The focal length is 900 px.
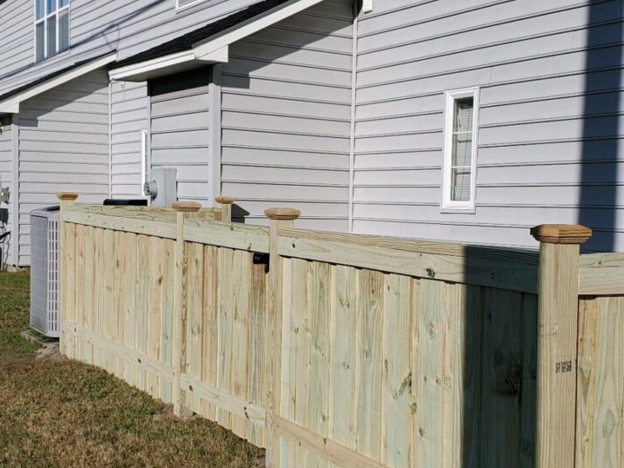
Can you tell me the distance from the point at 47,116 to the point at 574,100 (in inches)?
443

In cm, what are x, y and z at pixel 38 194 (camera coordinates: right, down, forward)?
(-495, -72, 1637)

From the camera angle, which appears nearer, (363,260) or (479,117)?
(363,260)

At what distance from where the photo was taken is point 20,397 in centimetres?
732

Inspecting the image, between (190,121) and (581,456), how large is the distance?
23.0 feet

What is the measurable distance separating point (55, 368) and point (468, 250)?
5.54m

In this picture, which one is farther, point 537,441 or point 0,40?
point 0,40

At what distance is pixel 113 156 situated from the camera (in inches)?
662

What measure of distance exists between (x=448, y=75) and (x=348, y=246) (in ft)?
14.5

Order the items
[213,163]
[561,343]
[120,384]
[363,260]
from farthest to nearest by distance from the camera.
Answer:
[213,163], [120,384], [363,260], [561,343]

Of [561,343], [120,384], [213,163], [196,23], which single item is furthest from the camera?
[196,23]

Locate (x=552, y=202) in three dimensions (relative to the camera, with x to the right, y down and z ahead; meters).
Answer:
(2.00, -0.26, 7.48)

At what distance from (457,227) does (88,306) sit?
141 inches

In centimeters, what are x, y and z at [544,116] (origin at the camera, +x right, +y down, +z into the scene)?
(197, -99, 760)

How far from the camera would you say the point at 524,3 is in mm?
7808

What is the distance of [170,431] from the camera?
625 cm

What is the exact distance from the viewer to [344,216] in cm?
1005

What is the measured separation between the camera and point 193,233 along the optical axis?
252 inches

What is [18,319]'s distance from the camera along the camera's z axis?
11148mm

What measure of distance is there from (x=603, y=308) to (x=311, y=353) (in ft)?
6.32

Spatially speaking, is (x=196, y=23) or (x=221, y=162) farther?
(x=196, y=23)

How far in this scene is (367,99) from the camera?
9.80 meters

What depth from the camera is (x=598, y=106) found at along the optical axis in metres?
7.11
